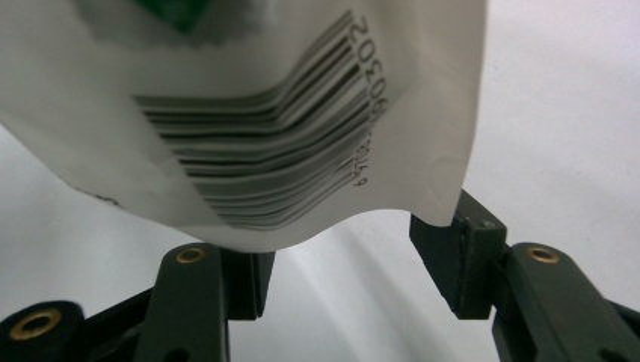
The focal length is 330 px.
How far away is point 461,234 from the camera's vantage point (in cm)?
7.3

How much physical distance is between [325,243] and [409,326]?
50 mm

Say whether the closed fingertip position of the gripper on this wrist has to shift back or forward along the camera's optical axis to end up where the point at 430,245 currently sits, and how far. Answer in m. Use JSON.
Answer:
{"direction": "back", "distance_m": 0.025}

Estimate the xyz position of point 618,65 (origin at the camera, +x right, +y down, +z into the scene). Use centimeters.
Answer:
(17.6, -6.8, 19.2)

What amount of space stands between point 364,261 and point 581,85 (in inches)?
6.53

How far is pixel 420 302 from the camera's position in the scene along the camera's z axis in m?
0.129

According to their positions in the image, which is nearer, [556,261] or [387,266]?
[556,261]

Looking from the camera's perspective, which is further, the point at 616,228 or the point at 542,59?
the point at 542,59

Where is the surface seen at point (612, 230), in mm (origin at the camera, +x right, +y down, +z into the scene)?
(120, 20, 133)

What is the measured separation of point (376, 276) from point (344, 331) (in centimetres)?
2.6

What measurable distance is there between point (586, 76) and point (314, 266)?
19.3 cm

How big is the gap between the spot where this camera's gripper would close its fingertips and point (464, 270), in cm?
4.8

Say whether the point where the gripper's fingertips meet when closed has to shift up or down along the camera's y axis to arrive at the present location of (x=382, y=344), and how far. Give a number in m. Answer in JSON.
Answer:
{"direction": "down", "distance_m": 0.055}

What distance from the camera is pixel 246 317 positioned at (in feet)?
0.250

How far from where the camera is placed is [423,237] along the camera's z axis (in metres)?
0.092

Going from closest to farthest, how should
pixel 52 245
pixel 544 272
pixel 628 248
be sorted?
pixel 544 272, pixel 628 248, pixel 52 245

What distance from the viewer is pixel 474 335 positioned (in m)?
0.118

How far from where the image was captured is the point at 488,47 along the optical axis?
0.744ft

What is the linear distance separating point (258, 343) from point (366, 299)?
0.151 ft

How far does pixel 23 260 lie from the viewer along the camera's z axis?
0.593 ft

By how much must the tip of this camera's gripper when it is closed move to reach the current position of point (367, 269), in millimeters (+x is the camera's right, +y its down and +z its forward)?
(12, 32, 29)

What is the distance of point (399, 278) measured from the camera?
13.6cm

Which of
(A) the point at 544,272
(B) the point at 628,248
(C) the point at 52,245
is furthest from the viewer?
(C) the point at 52,245

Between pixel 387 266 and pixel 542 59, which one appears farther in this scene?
pixel 542 59

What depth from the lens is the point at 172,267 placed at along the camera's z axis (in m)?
0.066

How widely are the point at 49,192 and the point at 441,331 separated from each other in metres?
0.246

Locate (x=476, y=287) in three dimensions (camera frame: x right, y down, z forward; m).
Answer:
(0.035, 0.024, 0.073)
